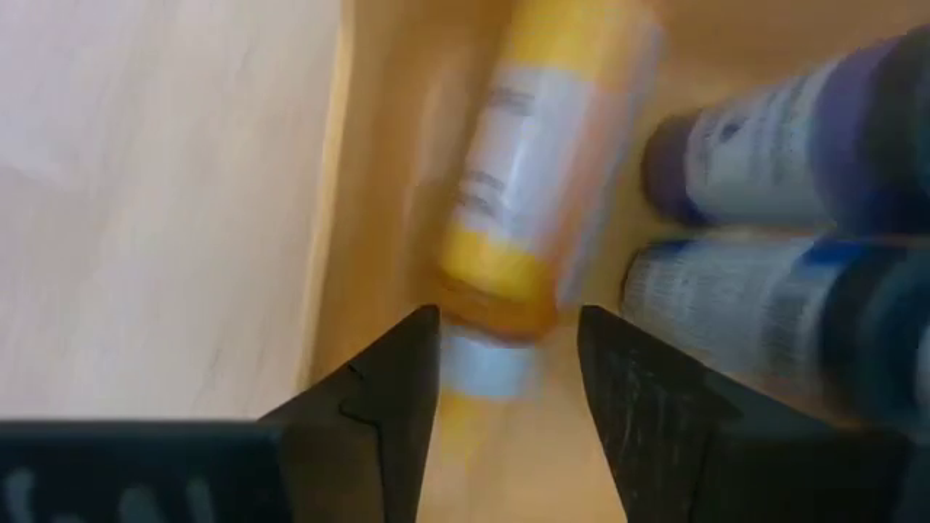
**Question:** displacement to the blue bottle @ (741,297), fingertip origin, gripper axes
Answer in cm. Positive means right and up and forward.
**Answer:** +4.5, +1.6, -1.1

**Question:** From the wrist cam's point of view, where is the purple bottle @ (786,124) relative to the gripper's aim, horizontally and vertically (cm)? Positive means right and up.
**Answer:** +5.1, +4.9

**Question:** how far the yellow bottle @ (545,160) from gripper fingers
Answer in cm.
**Answer:** 4.2

**Question:** What distance separates the purple bottle @ (786,124) from the camera (cm)?
**Answer:** 8.8

